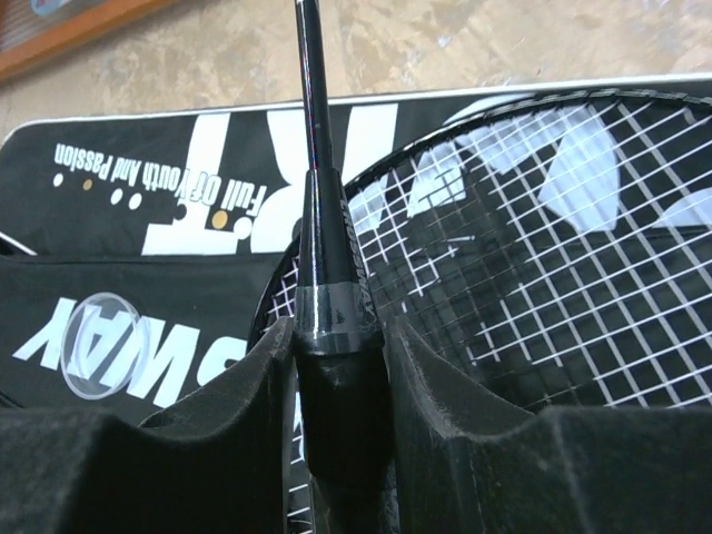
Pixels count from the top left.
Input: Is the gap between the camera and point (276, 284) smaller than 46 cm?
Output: yes
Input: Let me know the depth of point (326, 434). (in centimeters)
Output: 11.8 cm
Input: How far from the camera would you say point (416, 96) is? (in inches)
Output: 9.8 in
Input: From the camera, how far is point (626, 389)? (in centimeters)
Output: 16.0 cm
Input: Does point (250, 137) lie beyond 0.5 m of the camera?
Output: no
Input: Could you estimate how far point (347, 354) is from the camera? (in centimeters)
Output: 12.0 cm
